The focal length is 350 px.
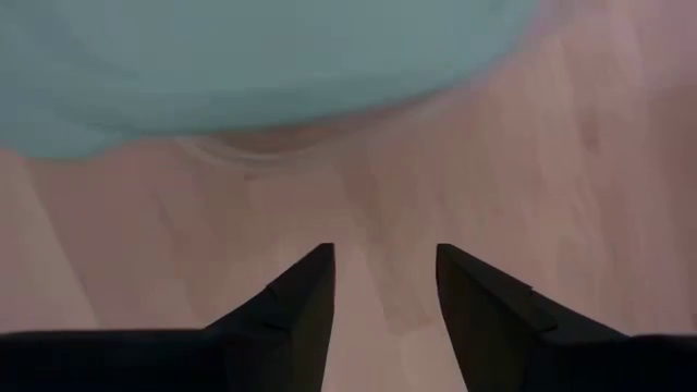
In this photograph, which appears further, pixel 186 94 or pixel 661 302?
pixel 661 302

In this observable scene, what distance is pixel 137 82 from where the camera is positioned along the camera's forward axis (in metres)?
0.155

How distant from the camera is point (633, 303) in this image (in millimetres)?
206

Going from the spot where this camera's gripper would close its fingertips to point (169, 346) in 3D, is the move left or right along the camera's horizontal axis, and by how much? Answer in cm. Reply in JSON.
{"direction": "left", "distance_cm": 2.9}

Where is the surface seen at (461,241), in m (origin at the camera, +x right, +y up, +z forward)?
(0.058, -0.023, 0.186)

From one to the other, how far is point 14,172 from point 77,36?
2.57 inches

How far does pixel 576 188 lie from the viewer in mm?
193

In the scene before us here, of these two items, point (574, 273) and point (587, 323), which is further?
point (574, 273)

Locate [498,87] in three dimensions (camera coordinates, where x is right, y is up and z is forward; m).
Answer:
(0.075, 0.056, 0.180)

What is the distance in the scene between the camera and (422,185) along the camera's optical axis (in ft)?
0.589

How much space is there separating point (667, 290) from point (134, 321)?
0.967 ft

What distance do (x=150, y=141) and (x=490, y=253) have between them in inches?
6.98

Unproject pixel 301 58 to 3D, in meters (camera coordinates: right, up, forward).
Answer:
(-0.023, 0.065, 0.164)

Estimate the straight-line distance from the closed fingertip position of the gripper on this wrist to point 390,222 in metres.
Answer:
0.071

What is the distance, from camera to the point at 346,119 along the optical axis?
0.170 m

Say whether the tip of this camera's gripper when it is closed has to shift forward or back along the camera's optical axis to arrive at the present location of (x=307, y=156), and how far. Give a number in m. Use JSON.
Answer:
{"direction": "forward", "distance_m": 0.060}

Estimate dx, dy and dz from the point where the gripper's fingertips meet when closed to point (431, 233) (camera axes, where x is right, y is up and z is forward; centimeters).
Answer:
(3.1, 0.0, 7.4)

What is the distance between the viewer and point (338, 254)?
0.177m

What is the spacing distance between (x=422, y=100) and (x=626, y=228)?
0.464ft

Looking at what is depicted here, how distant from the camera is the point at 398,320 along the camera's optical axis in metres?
0.185

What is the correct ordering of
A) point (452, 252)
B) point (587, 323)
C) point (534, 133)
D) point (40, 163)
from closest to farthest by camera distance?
point (587, 323)
point (452, 252)
point (40, 163)
point (534, 133)

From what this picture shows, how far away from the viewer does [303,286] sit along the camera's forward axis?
75mm

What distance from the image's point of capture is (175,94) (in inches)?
6.22

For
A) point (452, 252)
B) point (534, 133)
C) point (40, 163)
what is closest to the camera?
point (452, 252)

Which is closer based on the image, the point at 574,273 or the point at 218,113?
the point at 218,113

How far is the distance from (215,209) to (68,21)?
0.100 m

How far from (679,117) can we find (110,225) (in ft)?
0.994
